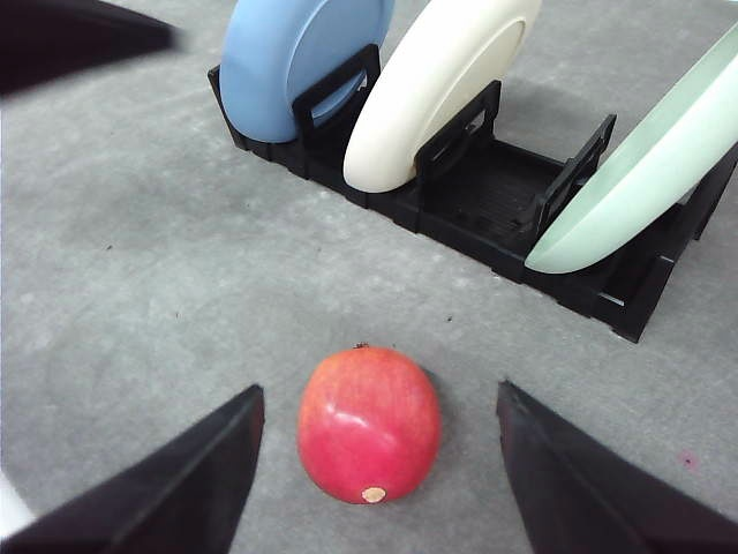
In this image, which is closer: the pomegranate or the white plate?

It looks like the pomegranate is nearer.

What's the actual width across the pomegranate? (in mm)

73 millimeters, roughly.

